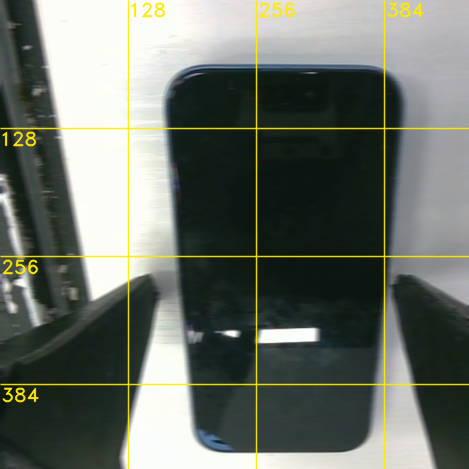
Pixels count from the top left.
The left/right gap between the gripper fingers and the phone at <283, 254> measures 0.3 cm right.
